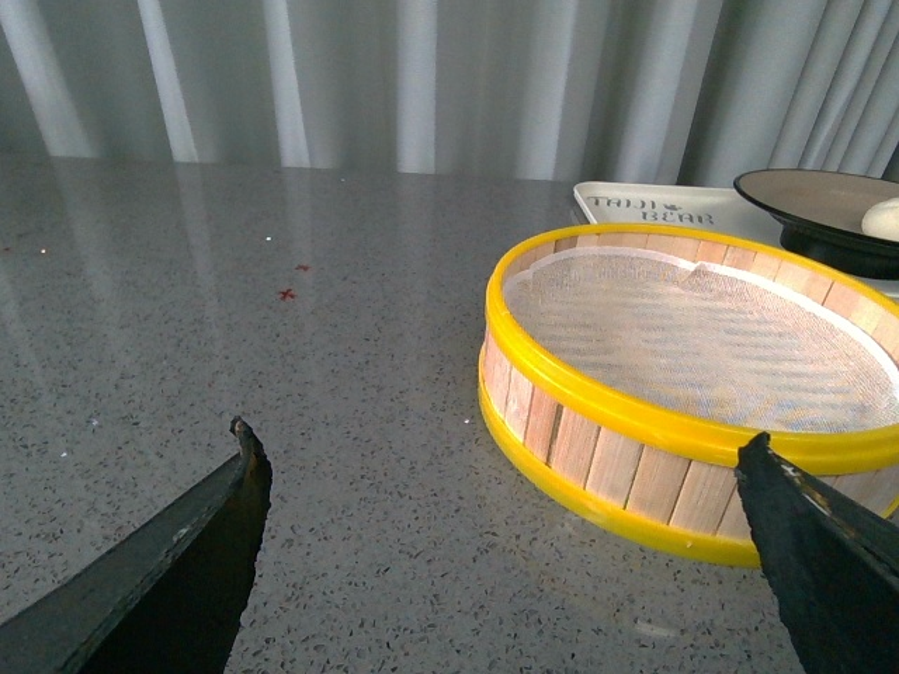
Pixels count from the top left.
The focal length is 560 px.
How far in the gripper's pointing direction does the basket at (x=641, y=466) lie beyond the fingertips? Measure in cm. That'd be 8.8 cm.
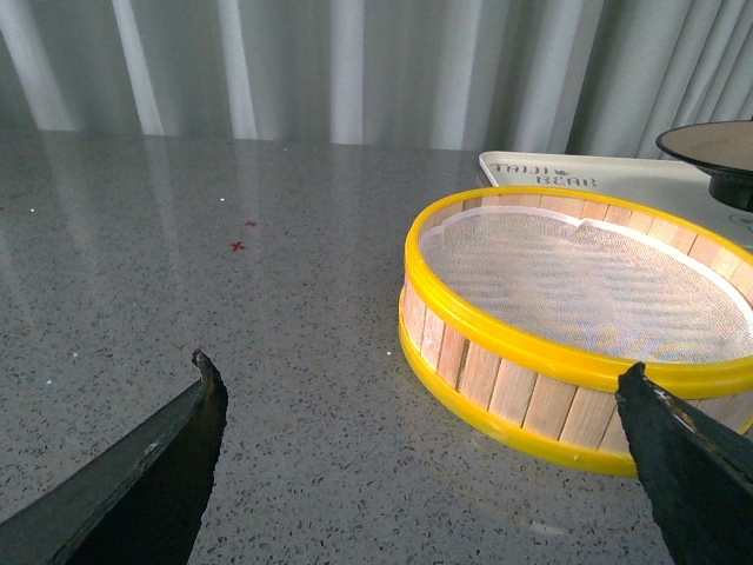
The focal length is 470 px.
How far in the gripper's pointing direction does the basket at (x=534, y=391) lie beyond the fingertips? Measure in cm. That'd be 8.6 cm.
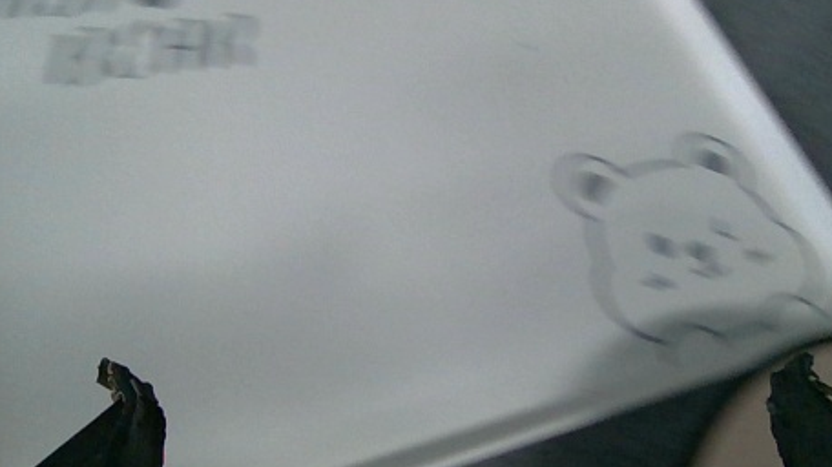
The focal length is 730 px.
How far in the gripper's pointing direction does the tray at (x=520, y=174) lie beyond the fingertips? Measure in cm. That'd be 21.6 cm.
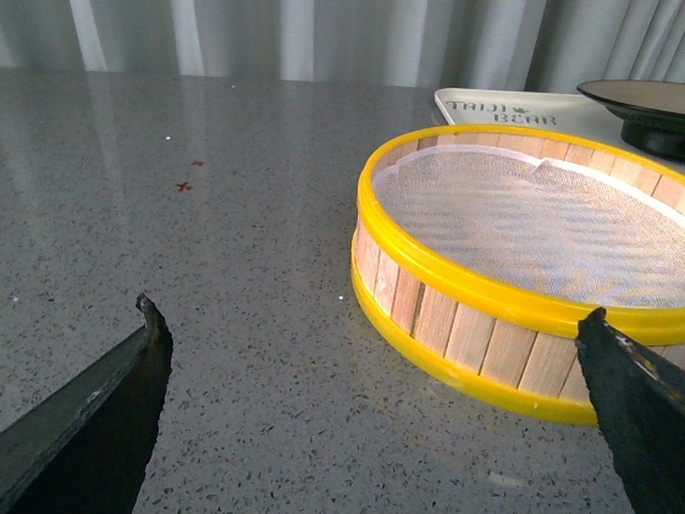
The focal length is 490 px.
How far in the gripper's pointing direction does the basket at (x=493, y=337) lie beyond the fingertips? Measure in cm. That'd be 8.6 cm.
